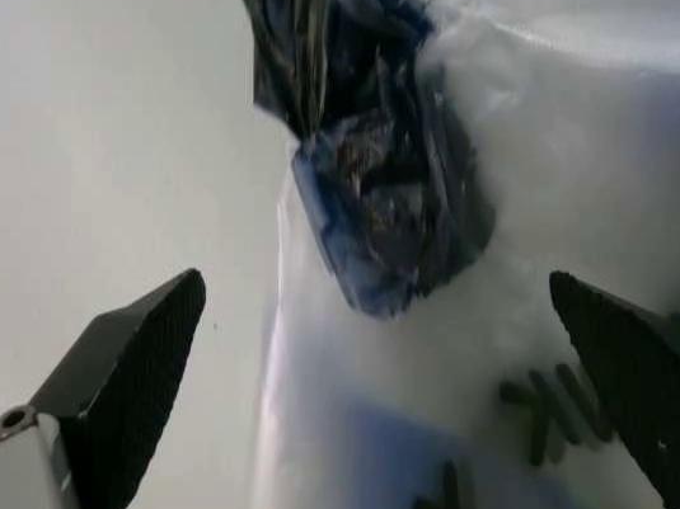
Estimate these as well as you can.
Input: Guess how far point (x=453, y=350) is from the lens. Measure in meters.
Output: 0.167
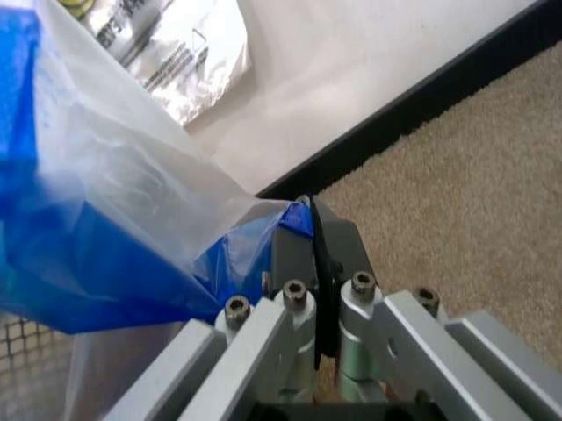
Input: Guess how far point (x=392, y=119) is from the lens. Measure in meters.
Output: 0.407
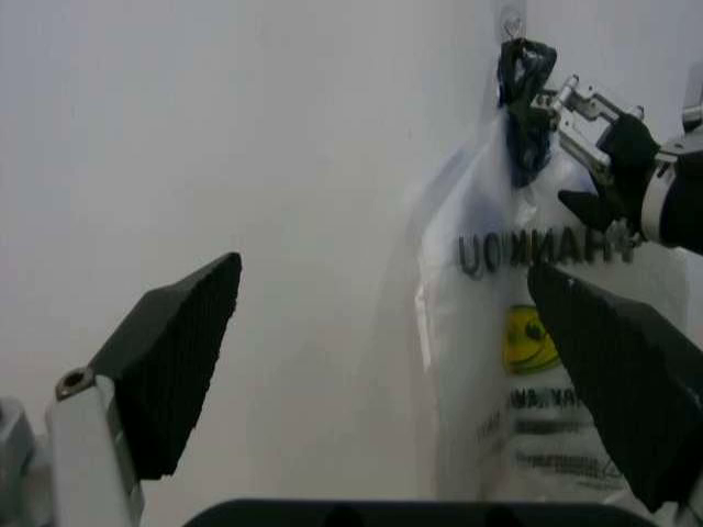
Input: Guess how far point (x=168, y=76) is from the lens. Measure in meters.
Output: 0.369
